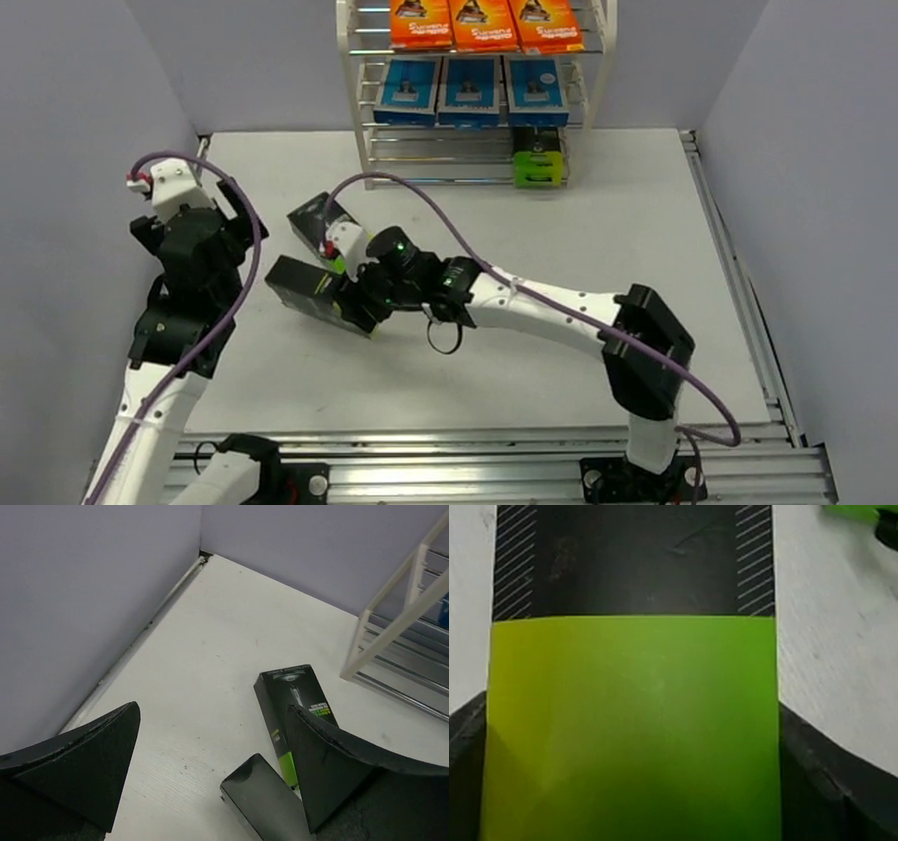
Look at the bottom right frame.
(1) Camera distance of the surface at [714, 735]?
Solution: 0.118 meters
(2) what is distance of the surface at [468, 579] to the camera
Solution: 0.295 meters
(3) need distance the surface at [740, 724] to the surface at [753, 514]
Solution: 0.038 meters
